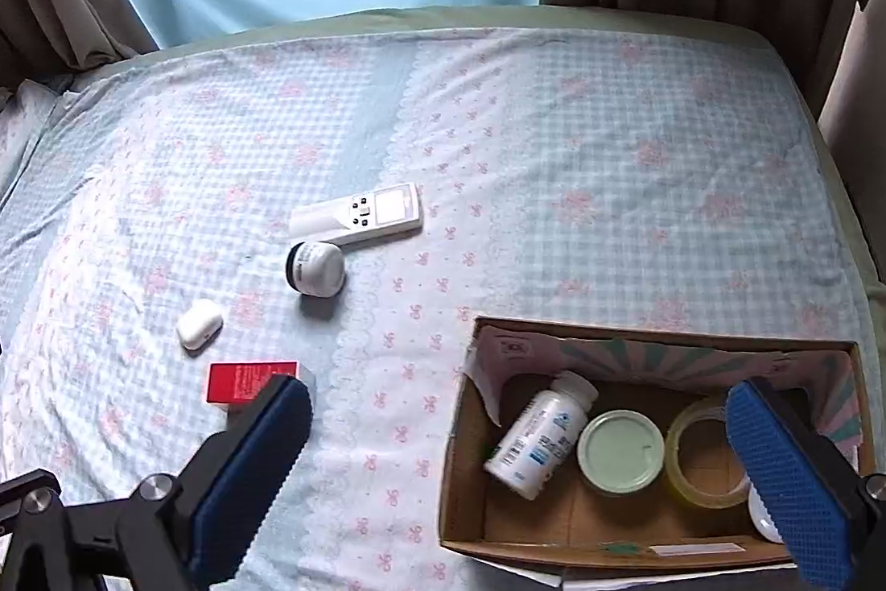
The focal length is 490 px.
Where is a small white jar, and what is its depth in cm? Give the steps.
Position in the image: (315, 266)
Edges: (313, 298), (317, 242)
Span in pixels = √((317 - 313)² + (298 - 242)²) = 56 px
Actual span ≈ 5.6 cm
Depth = focal length · actual span / span in pixels = 490 · 5.6 / 56 = 49.0 cm
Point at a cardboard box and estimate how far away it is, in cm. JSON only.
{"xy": [463, 496], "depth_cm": 31.6}
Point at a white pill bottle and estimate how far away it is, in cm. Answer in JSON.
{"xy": [539, 436], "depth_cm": 35.3}
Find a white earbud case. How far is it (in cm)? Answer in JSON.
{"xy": [199, 324], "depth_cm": 45.2}
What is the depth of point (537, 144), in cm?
58.5
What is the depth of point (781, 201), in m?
0.524
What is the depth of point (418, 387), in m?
0.434
